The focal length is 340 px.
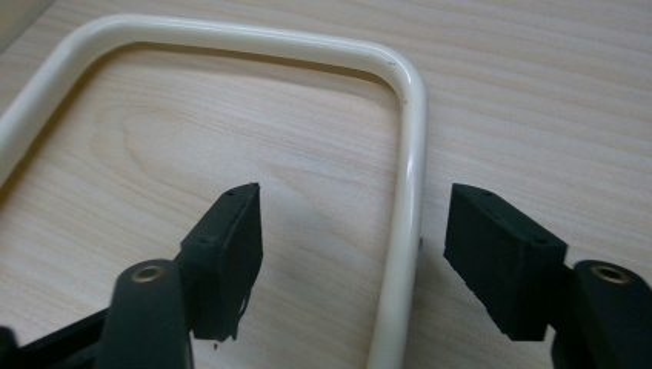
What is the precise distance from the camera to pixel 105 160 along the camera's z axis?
0.449 ft

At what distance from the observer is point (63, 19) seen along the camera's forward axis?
0.174 meters

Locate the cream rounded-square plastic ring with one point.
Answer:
[403,200]

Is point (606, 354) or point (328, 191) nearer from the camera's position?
point (606, 354)

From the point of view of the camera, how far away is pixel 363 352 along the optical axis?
0.341 ft

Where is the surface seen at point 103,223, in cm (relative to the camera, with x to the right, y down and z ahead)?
(-8.4, 1.5, 12.5)

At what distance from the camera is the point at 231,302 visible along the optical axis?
0.068 m

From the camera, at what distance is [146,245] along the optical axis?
12.1 centimetres

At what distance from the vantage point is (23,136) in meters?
0.133

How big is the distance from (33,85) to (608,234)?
227 millimetres

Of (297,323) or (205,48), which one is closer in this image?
(297,323)

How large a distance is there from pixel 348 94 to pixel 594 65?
10.9cm

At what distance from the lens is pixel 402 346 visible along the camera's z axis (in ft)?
0.321

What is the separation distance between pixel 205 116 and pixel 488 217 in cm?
11.8

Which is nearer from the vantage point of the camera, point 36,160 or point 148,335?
point 148,335

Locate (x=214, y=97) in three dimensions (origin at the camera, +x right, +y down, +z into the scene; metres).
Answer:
(-0.049, -0.038, 0.148)

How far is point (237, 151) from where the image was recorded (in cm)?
13.6

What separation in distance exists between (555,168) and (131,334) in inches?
5.61
